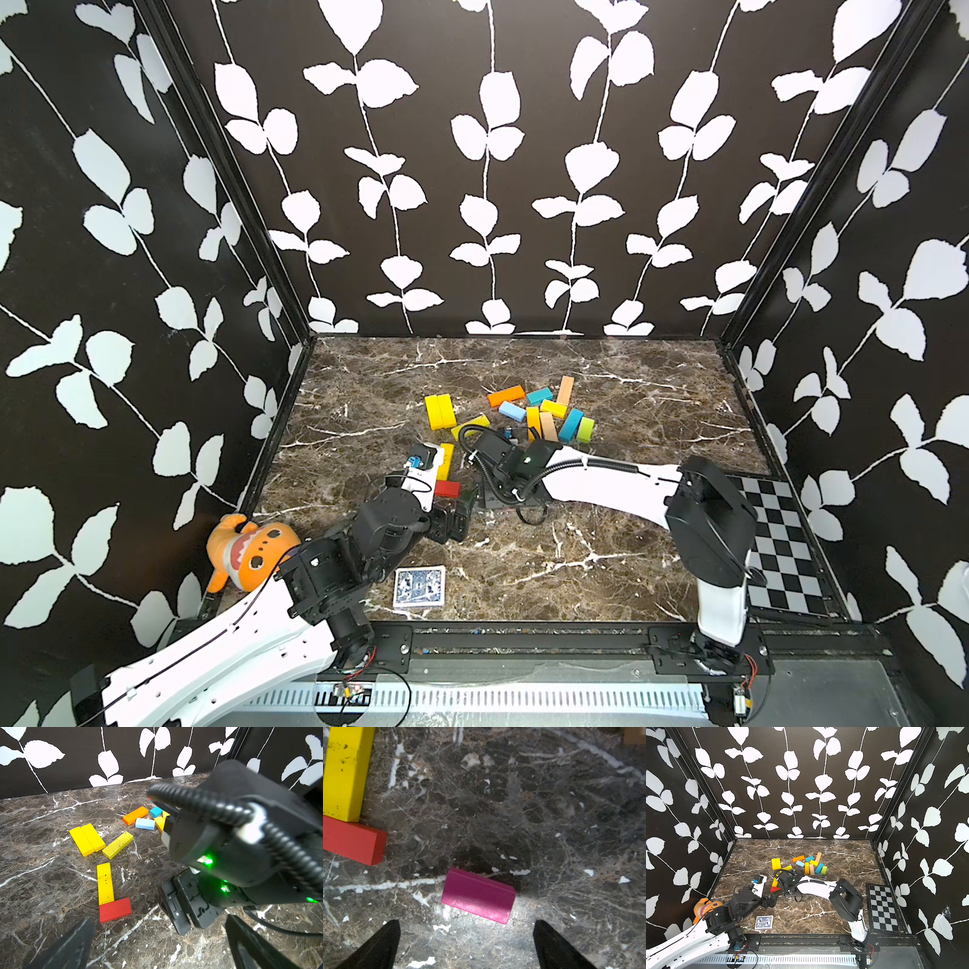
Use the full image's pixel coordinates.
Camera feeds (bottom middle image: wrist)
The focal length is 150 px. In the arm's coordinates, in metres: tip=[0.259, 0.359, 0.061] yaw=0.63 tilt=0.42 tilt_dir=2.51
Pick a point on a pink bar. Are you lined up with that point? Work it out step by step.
Pink bar: at (478, 894)
Spot straight below the gripper: (471, 902)
Offset right in the image ~ 0.006 m
Offset up in the image ~ 0.006 m
Image right, in the arm's axes = (cos(yaw), sin(yaw)) = (cos(0.63), sin(0.63)) = (0.808, 0.589)
Image up, in the arm's axes = (-sin(yaw), cos(yaw)) = (-0.589, 0.808)
Move = offset right * image right + offset up * image up = 0.006 * (0.808, 0.589) + 0.006 * (-0.589, 0.808) = (0.001, 0.008) m
Target = tip + move = (0.259, 0.359) + (0.001, 0.008) = (0.260, 0.367) m
Length of the move = sqrt(0.001**2 + 0.008**2) = 0.008 m
Lined up (within 0.02 m)? 0.008 < 0.02, so yes
